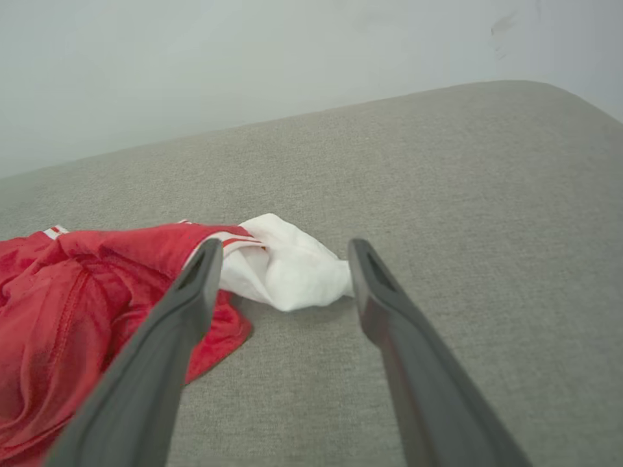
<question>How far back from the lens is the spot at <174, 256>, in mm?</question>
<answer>170 mm</answer>
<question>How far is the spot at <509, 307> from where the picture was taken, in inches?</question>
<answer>7.7 in</answer>
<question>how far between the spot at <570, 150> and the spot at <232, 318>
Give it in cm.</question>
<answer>31.8 cm</answer>
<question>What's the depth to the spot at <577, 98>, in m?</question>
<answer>0.378 m</answer>
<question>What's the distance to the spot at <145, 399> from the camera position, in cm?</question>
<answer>5.7 cm</answer>
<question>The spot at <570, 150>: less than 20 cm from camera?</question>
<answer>No</answer>
